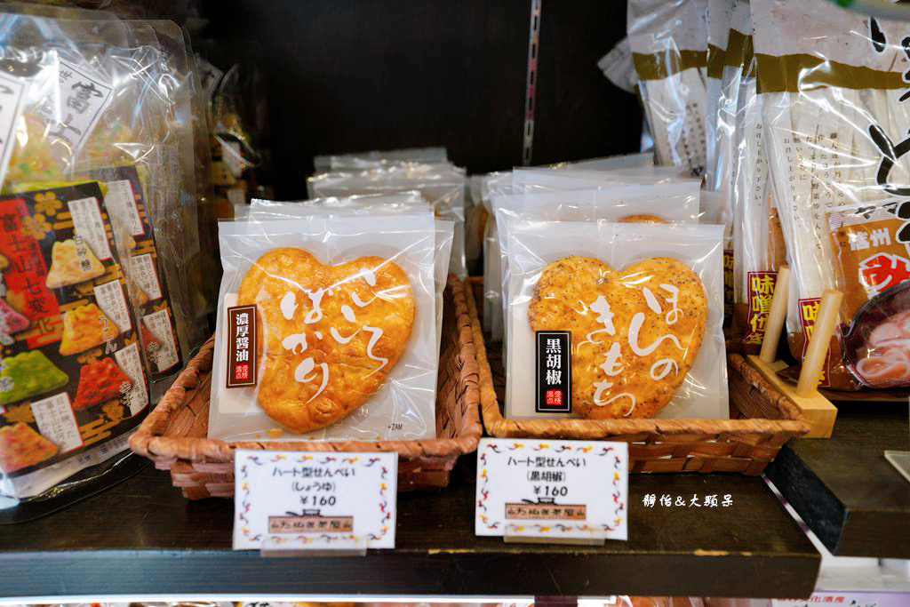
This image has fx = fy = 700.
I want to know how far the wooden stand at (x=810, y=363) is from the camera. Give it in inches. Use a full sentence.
The wooden stand at (x=810, y=363) lies at roughly 15.7 in from the camera.
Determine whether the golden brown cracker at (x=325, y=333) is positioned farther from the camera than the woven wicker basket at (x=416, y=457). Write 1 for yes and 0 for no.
1
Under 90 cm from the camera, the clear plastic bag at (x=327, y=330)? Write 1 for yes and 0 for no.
1
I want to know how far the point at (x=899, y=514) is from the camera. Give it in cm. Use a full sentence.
The distance from the camera to the point at (x=899, y=514) is 34.6 cm.
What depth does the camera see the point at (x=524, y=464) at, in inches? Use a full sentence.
The point at (x=524, y=464) has a depth from the camera of 13.8 in.
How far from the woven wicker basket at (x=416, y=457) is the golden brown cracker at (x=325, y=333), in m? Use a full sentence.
The estimated distance from the woven wicker basket at (x=416, y=457) to the golden brown cracker at (x=325, y=333) is 0.108 m.
